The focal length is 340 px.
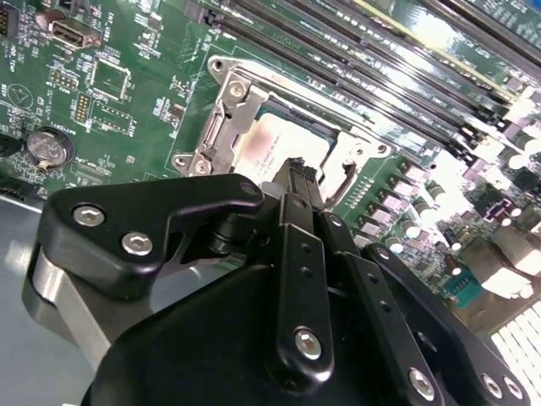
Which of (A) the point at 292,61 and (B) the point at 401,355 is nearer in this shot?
(B) the point at 401,355

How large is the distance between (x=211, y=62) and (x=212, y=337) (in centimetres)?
12.9

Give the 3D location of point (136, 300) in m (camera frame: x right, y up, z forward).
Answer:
(-0.029, -0.022, 0.074)

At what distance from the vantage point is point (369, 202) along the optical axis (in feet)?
0.65

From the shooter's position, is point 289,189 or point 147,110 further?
point 147,110

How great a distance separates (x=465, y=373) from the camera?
0.08 meters

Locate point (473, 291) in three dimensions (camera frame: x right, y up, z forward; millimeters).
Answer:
(136, -60, 220)

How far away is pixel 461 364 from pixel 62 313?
100 millimetres

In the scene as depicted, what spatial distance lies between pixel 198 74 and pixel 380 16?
8.6 cm

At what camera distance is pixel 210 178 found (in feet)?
0.37

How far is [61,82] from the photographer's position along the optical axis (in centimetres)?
16.3

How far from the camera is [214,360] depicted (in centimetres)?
6.1

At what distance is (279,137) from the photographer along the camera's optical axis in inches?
6.59

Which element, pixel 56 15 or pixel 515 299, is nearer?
pixel 56 15

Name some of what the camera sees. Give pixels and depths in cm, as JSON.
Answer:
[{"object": "cpu cover", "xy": [222, 127], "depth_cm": 16.7}]

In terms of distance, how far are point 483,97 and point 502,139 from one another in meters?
0.03

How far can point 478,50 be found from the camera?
0.15 m

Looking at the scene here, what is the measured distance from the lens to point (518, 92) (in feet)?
0.52
